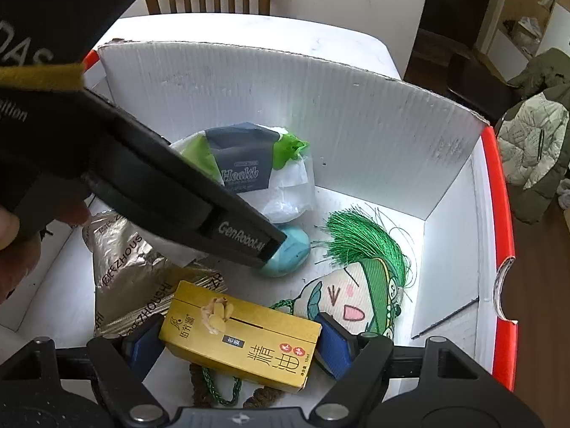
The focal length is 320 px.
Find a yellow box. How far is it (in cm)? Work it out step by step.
Position in the image: (253, 342)
Opposite edges: (166, 314), (310, 360)
Apparent span = √((310 - 166)² + (360 - 314)²) = 151 px
Actual span ≈ 6.0 cm
Distance from the camera = focal length × actual span / apparent span = 320 × 6.0 / 151 = 12.7 cm
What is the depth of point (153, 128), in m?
0.252
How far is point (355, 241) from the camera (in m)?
0.212
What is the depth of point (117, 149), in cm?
6.9
